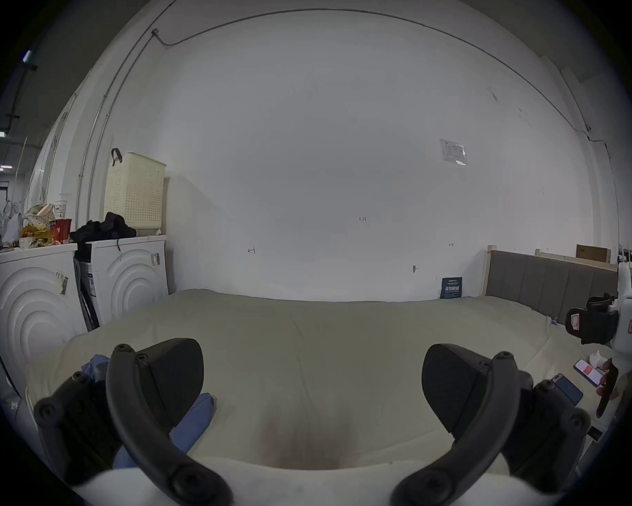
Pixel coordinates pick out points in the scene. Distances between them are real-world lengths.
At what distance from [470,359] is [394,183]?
1.16 meters

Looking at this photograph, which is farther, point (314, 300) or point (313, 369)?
point (314, 300)

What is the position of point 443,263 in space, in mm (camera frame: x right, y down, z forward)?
(811, 68, 1080)

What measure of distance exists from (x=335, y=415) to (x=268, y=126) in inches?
54.81

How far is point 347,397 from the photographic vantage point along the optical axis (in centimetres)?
36.5

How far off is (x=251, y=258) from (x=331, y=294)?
51.9 centimetres

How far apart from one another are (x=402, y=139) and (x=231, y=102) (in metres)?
1.20

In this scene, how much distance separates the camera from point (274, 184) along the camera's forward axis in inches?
42.52

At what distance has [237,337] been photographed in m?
0.61

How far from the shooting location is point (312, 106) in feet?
3.35

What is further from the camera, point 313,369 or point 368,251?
point 368,251

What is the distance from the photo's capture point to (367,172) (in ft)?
3.44

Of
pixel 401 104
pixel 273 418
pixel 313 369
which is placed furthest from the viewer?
pixel 401 104

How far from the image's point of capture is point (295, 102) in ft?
3.35

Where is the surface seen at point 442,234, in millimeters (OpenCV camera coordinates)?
(799, -113, 1065)

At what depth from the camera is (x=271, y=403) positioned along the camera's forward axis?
0.34 meters

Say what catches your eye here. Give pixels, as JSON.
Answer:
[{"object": "cream basket", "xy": [134, 190]}]

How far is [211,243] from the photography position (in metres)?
1.13
